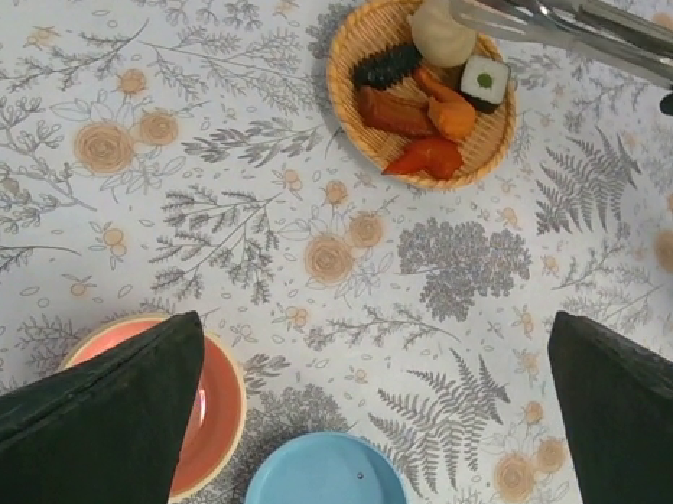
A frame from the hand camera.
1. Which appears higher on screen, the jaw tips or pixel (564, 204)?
Pixel (564, 204)
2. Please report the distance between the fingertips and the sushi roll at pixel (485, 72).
0.441 m
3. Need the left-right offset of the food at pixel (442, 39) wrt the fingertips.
Right 0.050 m
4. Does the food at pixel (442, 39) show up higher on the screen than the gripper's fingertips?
Yes
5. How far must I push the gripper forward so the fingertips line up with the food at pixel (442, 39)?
0.387 m
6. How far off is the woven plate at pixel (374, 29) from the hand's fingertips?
0.435 m
